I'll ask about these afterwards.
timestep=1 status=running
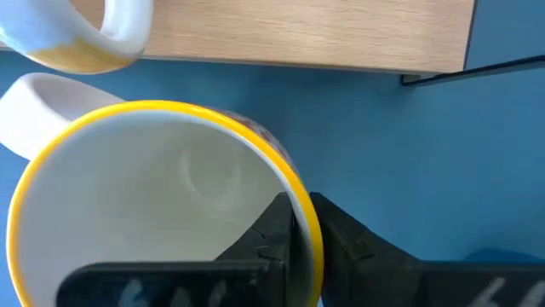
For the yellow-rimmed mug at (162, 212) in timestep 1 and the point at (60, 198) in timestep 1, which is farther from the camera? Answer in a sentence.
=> Between the point at (60, 198) in timestep 1 and the yellow-rimmed mug at (162, 212) in timestep 1, the one that lies farther from the camera is the yellow-rimmed mug at (162, 212) in timestep 1.
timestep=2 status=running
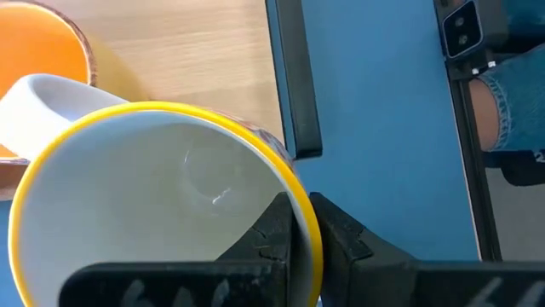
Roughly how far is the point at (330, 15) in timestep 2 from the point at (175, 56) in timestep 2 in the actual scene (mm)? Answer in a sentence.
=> The 3D distance between the point at (330, 15) in timestep 2 and the point at (175, 56) in timestep 2 comes to 165 mm.
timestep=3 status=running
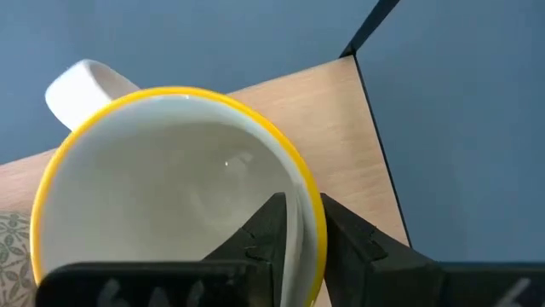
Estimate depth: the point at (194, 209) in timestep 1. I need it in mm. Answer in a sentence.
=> The point at (194, 209) in timestep 1 lies at roughly 137 mm from the camera.
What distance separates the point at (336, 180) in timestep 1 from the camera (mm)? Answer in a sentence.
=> The point at (336, 180) in timestep 1 appears at a camera distance of 161 mm.
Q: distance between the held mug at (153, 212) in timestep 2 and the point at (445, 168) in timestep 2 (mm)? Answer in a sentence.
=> The distance from the held mug at (153, 212) in timestep 2 to the point at (445, 168) in timestep 2 is 273 mm.
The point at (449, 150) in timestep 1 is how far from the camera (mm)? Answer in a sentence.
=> From the lens, the point at (449, 150) in timestep 1 is about 158 mm away.
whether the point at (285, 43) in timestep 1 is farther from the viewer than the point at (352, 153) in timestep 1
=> nope
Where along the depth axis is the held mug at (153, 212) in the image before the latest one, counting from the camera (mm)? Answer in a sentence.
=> The depth of the held mug at (153, 212) in the image before the latest one is 125 mm.
